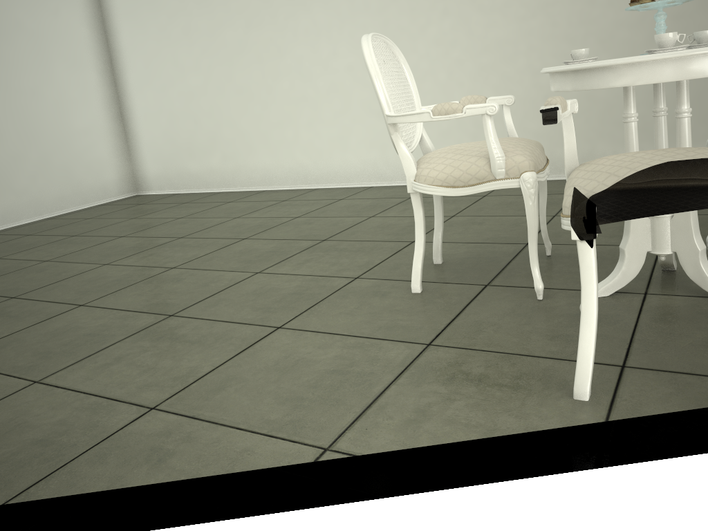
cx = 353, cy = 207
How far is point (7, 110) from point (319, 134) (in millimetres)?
2985

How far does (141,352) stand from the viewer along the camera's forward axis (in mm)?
2243

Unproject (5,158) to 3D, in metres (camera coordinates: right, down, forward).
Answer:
(-3.29, -0.46, 5.76)

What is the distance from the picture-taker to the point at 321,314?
7.85ft

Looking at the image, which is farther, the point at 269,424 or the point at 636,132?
the point at 636,132

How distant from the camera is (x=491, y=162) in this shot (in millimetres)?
2199

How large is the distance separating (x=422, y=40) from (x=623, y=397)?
150 inches

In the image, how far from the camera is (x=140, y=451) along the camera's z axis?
61.8 inches

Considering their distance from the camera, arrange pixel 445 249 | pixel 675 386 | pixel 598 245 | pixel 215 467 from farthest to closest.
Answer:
pixel 445 249, pixel 598 245, pixel 675 386, pixel 215 467

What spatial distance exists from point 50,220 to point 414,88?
4.50m

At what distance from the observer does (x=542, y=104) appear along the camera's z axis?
4524 millimetres

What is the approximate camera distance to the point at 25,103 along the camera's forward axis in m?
5.93

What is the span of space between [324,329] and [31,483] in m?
1.03

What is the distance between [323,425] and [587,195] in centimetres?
89

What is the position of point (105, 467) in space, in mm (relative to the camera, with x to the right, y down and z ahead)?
(-618, 646, 1518)

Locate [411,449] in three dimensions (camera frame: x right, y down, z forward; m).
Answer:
(0.15, 0.63, 1.60)

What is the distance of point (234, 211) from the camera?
5.04 meters

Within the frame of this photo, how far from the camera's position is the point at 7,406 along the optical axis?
1.93m

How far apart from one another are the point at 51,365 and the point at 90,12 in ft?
17.6

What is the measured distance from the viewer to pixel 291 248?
11.5 ft

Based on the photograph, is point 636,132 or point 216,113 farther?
point 216,113

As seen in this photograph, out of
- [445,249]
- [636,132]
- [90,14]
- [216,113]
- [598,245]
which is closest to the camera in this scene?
[636,132]

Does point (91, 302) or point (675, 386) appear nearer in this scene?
point (675, 386)
